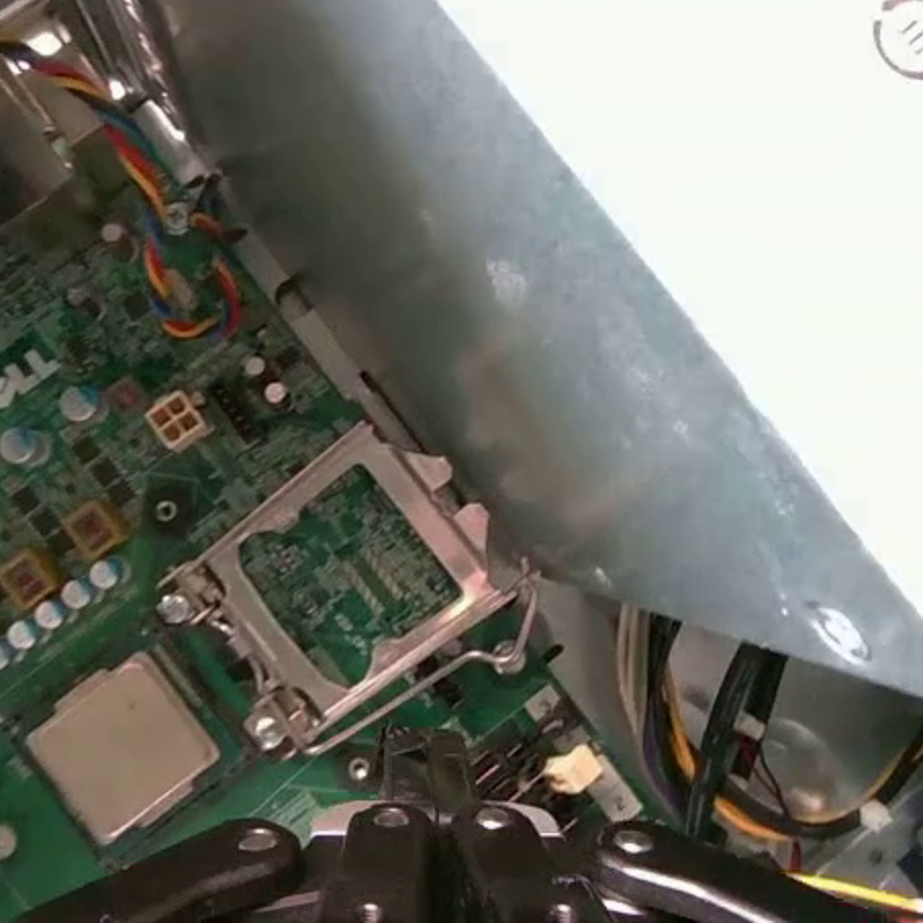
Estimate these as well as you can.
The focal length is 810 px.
Distance of the cpu at column 123, row 746 from the lens in mm? Just the number.

180

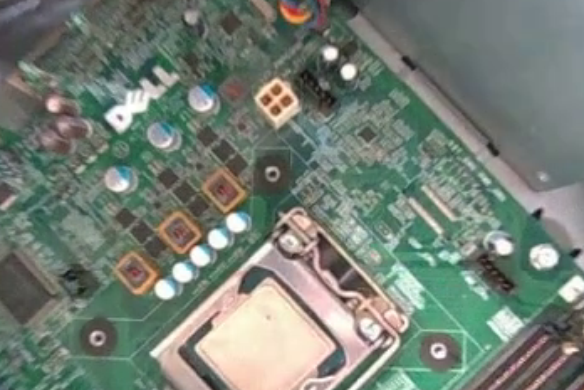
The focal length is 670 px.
Distance of the green motherboard at column 76, row 318 from the lens in mm? Just the number.

210

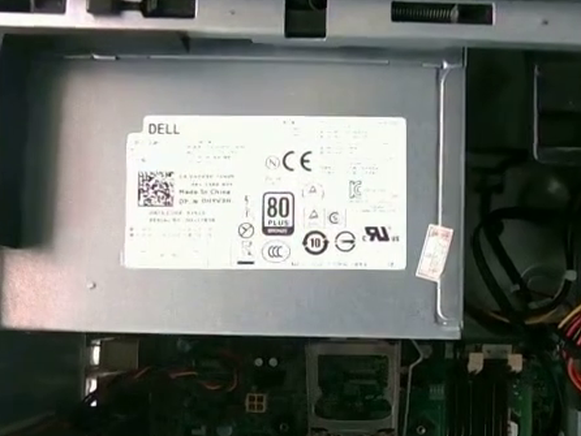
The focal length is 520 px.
Distance of the grey power supply at column 229, row 186 from the lens in mm? Just the number.

142

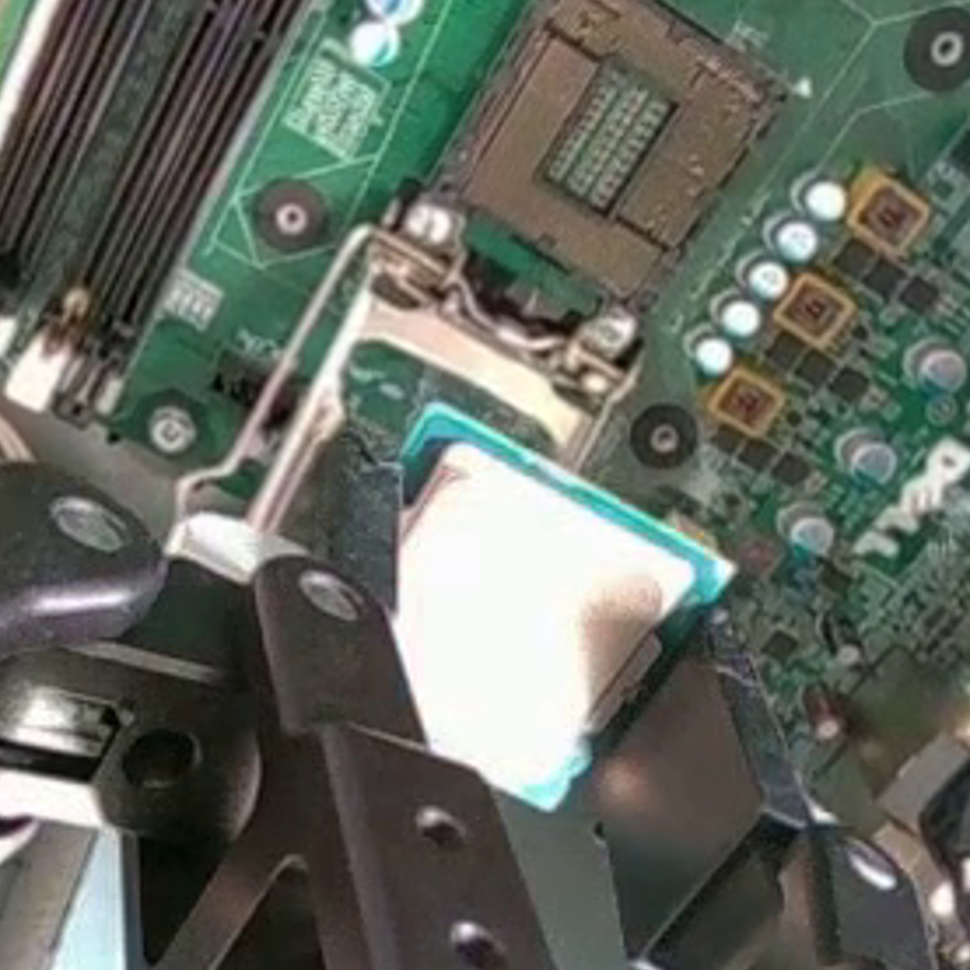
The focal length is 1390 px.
Distance of the cpu at column 534, row 642 from the lens in mm? Just the number.

151

